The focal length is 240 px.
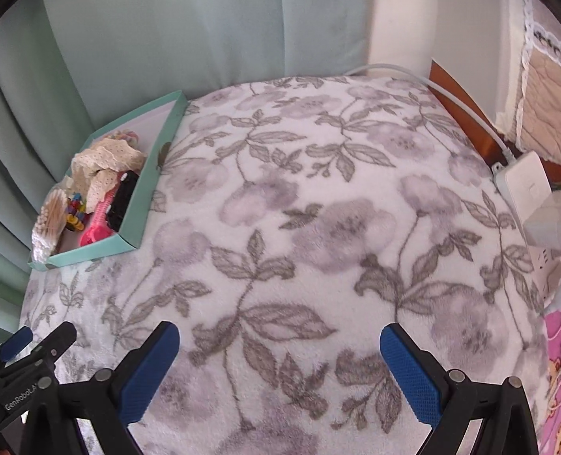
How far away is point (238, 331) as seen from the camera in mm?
149

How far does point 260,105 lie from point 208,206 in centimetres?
17.9

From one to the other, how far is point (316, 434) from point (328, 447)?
12 millimetres

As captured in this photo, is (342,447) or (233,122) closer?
(342,447)

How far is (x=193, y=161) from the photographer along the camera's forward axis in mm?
260

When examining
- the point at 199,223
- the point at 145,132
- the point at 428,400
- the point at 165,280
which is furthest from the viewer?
the point at 145,132

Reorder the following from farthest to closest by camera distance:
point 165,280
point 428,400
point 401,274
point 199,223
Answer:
point 199,223 → point 165,280 → point 401,274 → point 428,400

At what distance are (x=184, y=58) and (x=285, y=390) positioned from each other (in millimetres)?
438

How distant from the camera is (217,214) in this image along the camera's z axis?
0.683ft

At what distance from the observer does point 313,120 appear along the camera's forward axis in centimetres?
26.5

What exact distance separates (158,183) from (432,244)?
27.9cm

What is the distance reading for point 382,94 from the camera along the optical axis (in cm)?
28.6

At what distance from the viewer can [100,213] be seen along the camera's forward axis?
21.0 centimetres

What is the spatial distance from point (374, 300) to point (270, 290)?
0.232ft

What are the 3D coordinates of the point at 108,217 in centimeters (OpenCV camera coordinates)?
(-16.6, -1.4, 19.3)

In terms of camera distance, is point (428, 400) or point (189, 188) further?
point (189, 188)

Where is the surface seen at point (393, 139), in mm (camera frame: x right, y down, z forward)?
(120, -97, 228)

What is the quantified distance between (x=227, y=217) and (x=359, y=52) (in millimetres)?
333

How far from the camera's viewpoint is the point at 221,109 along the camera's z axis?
0.32 metres

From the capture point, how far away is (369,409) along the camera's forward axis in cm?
10.6

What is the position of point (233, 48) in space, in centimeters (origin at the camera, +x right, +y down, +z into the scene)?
(-7.0, -27.7, 29.1)

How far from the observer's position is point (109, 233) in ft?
0.70

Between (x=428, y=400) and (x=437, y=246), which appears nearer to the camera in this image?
(x=428, y=400)
